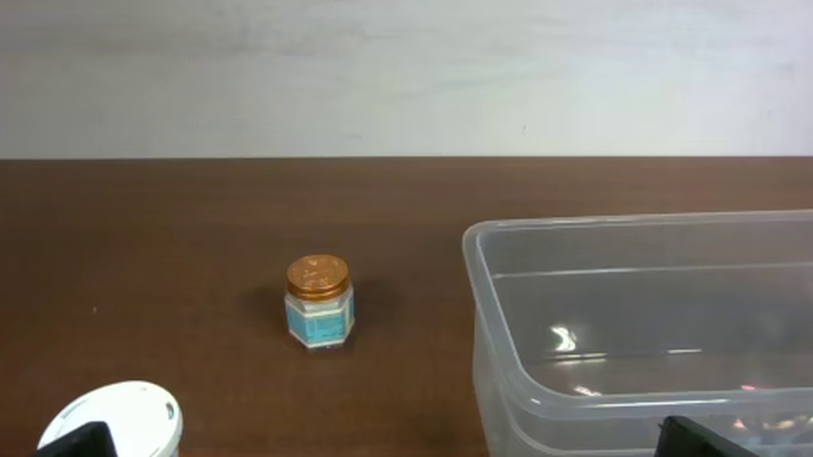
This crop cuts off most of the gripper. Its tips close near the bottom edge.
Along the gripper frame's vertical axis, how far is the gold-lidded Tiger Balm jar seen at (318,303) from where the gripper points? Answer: 104 millimetres down.
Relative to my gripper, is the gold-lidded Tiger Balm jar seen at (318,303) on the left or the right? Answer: Left.
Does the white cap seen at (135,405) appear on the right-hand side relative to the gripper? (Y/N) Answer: N.
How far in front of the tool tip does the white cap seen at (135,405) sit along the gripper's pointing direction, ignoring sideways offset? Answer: 55 millimetres.
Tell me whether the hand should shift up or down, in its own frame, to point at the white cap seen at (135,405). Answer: Down.
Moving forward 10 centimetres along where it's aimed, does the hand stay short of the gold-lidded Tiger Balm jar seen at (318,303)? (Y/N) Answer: Y.
